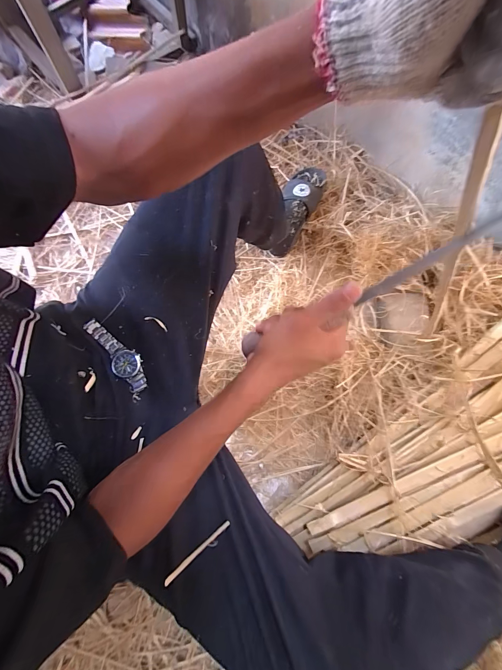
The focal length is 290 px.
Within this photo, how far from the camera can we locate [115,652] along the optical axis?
0.59 meters

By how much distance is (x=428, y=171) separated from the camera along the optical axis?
0.72 metres

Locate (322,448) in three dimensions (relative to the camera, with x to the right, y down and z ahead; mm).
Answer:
(169, 266, 691)

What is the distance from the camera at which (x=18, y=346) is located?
34.3 cm

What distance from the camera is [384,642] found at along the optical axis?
0.34 metres

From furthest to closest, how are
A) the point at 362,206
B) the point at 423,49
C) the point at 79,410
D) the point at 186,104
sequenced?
the point at 362,206 → the point at 79,410 → the point at 186,104 → the point at 423,49

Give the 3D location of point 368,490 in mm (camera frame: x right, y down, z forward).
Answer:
(233, 309, 581)

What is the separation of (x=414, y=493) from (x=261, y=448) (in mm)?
326

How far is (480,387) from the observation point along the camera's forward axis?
0.60m

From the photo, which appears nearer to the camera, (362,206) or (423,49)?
(423,49)

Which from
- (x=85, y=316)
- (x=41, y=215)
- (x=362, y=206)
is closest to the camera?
(x=41, y=215)

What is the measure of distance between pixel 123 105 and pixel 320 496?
2.188 ft

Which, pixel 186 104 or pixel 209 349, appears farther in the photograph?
pixel 209 349

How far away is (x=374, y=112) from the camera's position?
74.4cm

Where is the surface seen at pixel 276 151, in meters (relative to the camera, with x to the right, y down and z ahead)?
(0.079, -0.562, 0.895)

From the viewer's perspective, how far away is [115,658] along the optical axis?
584mm

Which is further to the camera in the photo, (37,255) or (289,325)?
(37,255)

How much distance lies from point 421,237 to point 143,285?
2.238 feet

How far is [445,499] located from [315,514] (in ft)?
0.82

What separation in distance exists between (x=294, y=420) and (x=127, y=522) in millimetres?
496

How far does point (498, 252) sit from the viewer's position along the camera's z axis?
0.68 meters

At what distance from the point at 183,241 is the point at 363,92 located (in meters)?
0.27

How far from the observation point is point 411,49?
0.12m
